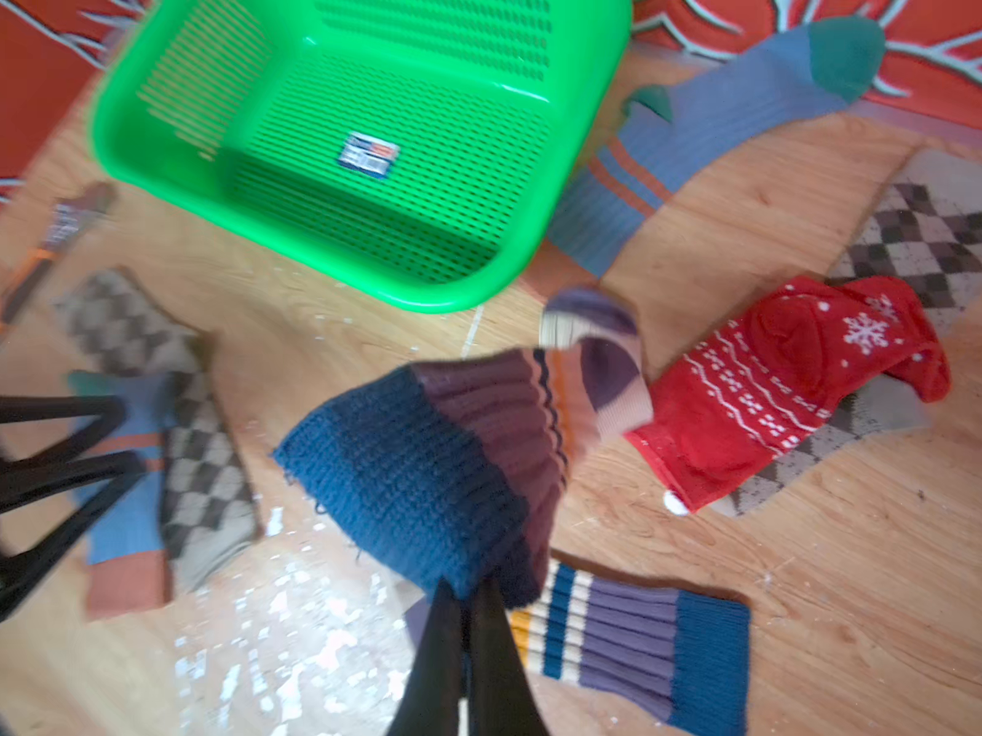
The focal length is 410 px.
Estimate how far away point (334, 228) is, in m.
0.379
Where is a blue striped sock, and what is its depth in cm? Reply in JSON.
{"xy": [809, 70], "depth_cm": 33.2}
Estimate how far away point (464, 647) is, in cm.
7.4
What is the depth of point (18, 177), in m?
0.515
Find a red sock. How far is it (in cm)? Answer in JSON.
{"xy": [756, 387], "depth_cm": 27.9}
